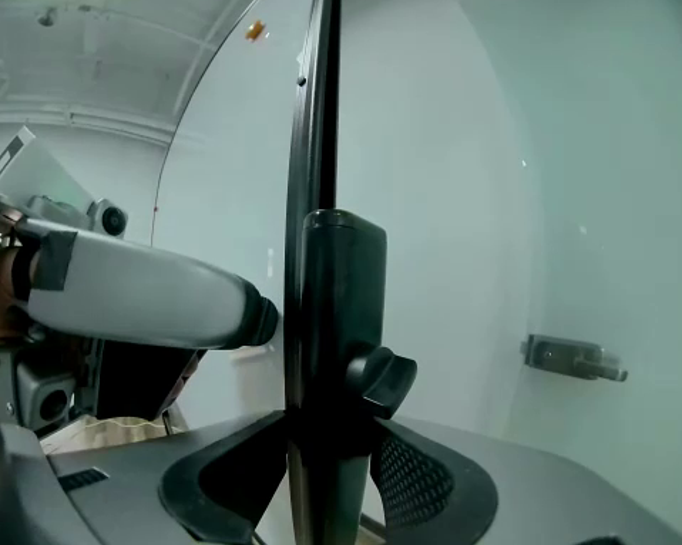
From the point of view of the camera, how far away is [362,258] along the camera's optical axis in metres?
0.08

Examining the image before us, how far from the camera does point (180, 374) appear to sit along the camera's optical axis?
0.08 meters

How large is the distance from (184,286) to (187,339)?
1.4 centimetres

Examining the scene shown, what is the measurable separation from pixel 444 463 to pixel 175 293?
0.09m

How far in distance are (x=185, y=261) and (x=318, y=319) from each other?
45mm

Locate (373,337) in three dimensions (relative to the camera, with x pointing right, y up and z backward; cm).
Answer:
(1.3, -2.6, -8.2)

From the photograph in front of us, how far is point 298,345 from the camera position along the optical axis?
0.246 feet

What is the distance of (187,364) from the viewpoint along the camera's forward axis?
82 mm

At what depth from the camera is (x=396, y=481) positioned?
0.06 m

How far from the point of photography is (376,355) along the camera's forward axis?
0.07 metres

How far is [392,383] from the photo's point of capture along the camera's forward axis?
7.3 cm

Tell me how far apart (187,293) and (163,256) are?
0.45 inches

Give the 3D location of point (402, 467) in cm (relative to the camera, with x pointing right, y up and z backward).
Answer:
(2.3, -7.0, -5.7)

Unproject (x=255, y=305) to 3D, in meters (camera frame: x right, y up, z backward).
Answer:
(-0.026, -0.009, -0.061)

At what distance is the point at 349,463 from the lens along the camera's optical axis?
0.07 meters

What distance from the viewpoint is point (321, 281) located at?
0.07 metres
